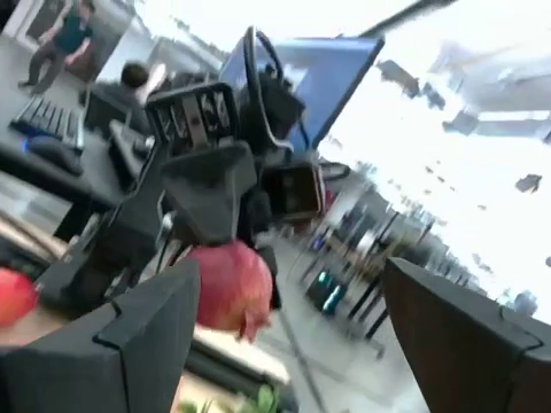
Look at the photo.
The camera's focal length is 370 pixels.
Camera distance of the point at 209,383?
55.4 centimetres
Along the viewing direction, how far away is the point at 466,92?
458.7 centimetres
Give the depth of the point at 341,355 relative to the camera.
392.3 centimetres
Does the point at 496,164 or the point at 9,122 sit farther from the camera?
The point at 496,164
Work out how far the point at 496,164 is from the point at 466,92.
94.6 centimetres
